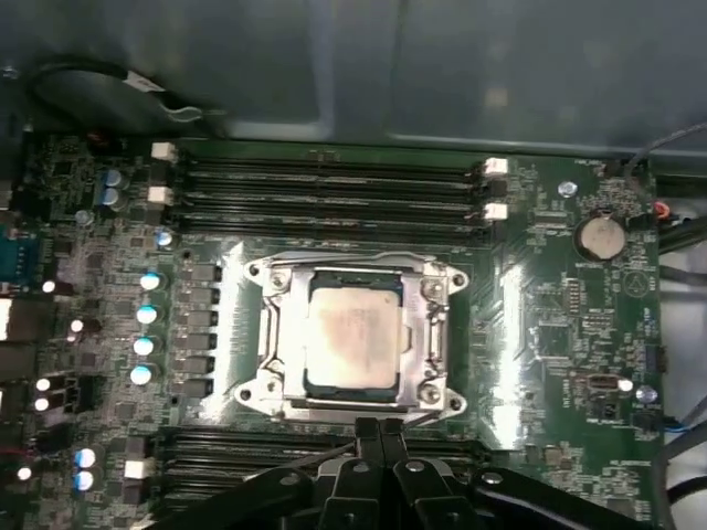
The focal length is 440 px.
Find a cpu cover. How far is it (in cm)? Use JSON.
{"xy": [430, 332], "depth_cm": 19.4}
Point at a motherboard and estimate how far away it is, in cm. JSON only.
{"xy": [552, 332], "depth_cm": 20.1}
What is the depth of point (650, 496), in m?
0.193
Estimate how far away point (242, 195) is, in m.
0.205
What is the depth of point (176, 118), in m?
0.192
